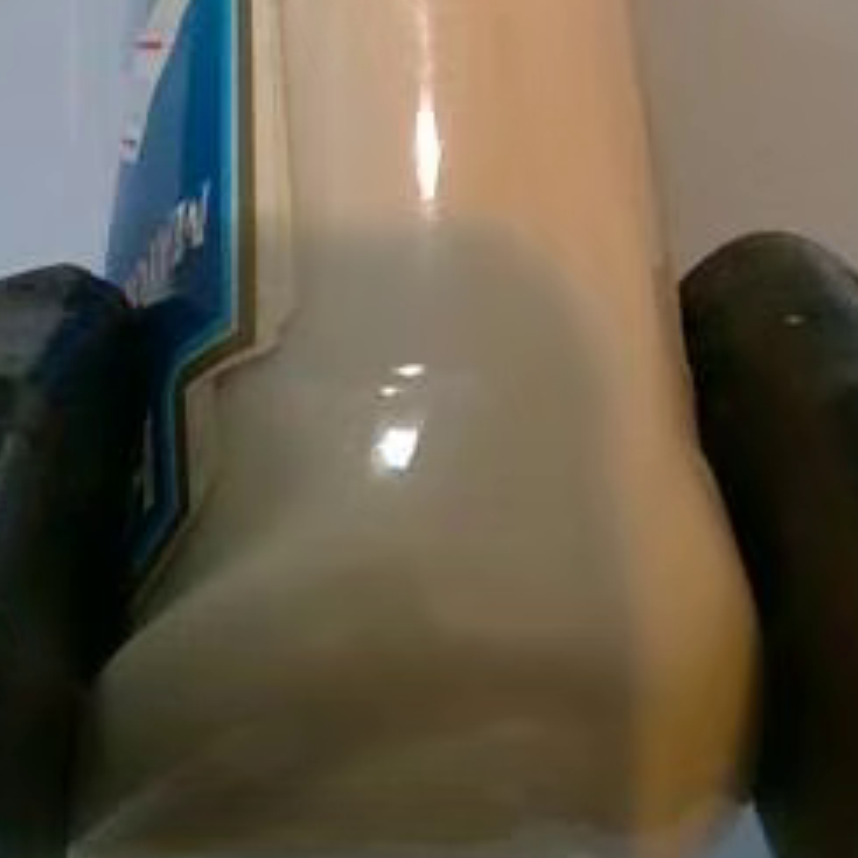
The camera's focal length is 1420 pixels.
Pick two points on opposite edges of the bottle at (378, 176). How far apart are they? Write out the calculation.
Actual size ≈ 3.6 cm
Edge pixels: (124, 163), (652, 190)
Size in the image = √((652 - 124)² + (190 - 163)²) = 529 px
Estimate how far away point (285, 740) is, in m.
0.069
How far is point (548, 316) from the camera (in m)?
0.077
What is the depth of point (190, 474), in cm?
8.0
